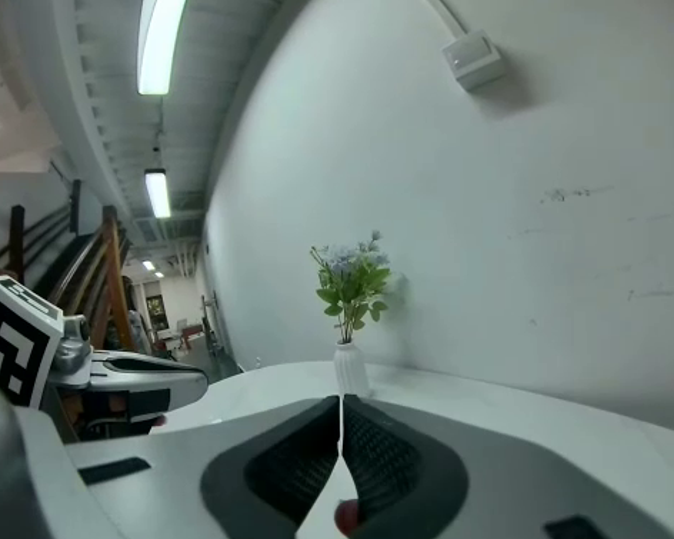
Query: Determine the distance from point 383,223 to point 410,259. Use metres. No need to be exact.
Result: It comes to 0.11 m.
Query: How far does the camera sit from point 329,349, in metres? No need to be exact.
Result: Roughly 0.73 m.
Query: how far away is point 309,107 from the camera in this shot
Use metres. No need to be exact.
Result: Roughly 0.65 m.
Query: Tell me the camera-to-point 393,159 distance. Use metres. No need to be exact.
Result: 0.44 m, roughly.
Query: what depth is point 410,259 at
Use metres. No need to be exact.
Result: Close to 0.44 m.
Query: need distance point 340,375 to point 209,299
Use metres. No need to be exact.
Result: 4.09 m or so.
